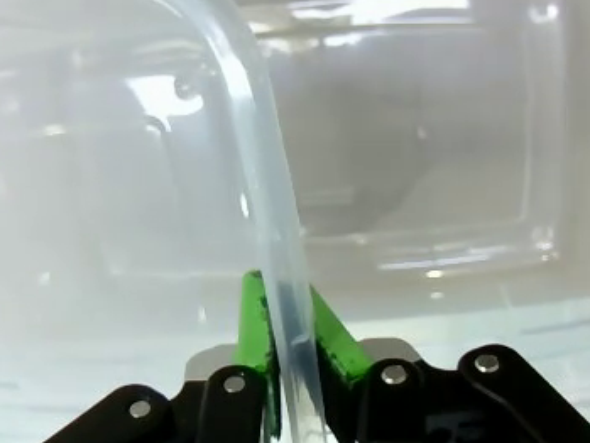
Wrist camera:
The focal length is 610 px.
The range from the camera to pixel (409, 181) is 0.335 m.
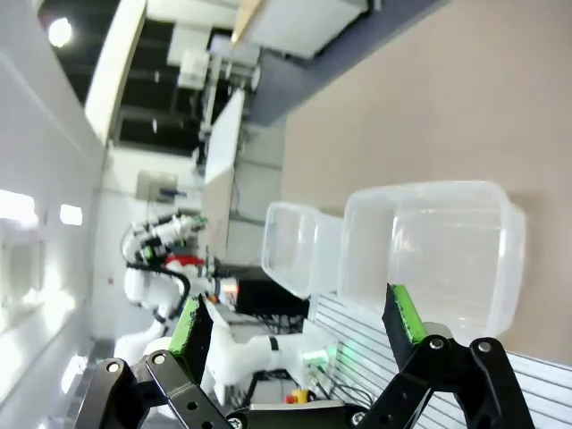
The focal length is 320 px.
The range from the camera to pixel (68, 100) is 3.103 m.
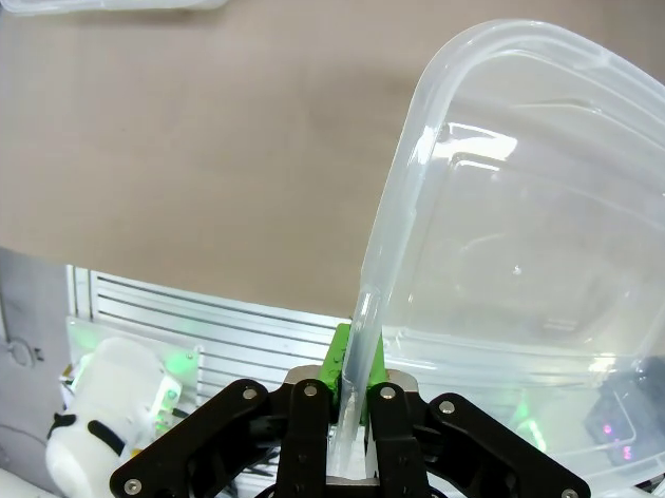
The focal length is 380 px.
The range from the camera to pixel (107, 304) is 0.529 m.
